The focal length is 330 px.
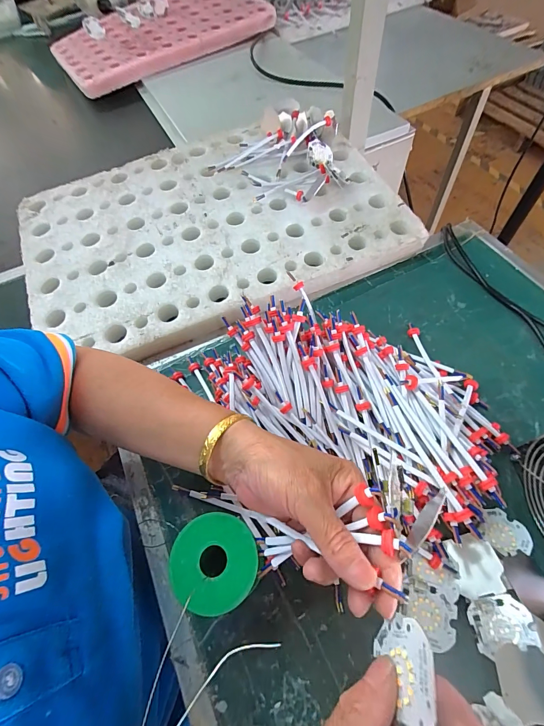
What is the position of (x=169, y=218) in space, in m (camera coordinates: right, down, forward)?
(-0.155, -0.220, 0.507)

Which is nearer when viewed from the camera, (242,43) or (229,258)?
(229,258)

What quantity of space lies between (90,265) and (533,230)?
6.099 feet

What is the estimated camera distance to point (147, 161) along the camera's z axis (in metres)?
0.58

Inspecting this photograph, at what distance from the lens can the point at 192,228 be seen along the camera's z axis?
0.50 meters

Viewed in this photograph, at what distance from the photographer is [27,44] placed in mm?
1218

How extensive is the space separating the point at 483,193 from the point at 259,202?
1.76 m

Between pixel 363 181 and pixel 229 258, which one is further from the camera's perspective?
pixel 363 181

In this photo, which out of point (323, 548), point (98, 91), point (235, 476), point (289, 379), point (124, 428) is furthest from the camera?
point (98, 91)

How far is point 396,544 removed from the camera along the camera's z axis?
0.19m

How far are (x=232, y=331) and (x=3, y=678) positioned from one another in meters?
0.28

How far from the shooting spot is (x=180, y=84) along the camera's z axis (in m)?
0.85

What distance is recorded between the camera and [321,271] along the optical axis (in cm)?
45.1

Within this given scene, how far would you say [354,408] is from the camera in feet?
1.06

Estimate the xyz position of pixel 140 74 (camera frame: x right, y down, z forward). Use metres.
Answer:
(-0.339, -0.742, 0.861)

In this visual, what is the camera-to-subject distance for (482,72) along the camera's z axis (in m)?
0.83

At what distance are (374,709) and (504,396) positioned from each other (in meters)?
0.34

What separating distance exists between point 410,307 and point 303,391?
0.713ft

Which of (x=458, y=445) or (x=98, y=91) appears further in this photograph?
(x=98, y=91)

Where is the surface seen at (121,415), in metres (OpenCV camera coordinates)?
(-0.126, 0.044, 0.281)

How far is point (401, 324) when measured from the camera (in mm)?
444

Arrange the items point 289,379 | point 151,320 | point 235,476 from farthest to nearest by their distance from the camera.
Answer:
point 151,320, point 289,379, point 235,476

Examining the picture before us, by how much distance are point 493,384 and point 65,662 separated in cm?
44.9
